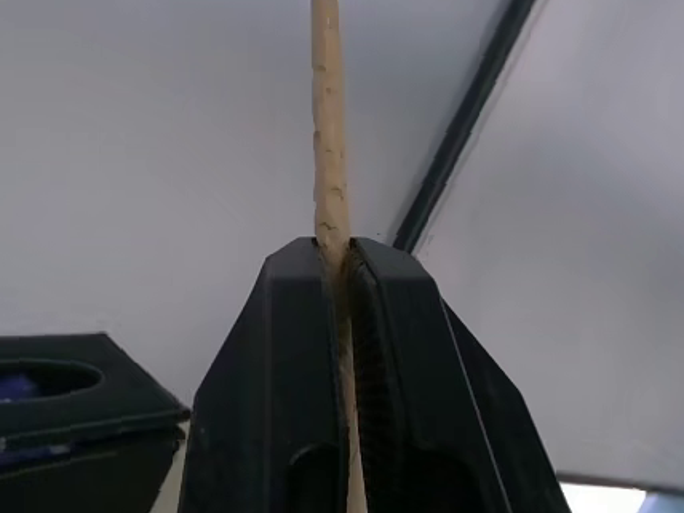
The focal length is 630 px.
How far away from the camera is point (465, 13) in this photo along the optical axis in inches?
31.93

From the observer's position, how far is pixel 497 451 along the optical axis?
0.209 feet

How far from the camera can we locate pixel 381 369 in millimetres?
69

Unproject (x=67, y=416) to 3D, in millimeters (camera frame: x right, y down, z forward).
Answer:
(-158, 92, 357)

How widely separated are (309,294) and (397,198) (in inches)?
31.77

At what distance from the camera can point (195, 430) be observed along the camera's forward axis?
6.3 cm

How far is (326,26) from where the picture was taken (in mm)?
109

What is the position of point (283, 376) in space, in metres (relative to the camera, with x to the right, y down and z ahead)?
(-0.006, 0.012, 0.064)

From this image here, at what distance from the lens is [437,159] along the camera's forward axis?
86.9 cm

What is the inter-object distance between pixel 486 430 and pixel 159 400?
376 mm

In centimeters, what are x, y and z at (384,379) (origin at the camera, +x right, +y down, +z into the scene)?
(0.4, 1.3, 6.9)

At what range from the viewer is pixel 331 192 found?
9.9 centimetres

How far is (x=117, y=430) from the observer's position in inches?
14.77

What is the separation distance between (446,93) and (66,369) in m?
0.612

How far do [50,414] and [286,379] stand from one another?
1.113 feet

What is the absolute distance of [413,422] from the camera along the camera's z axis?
6.3 centimetres
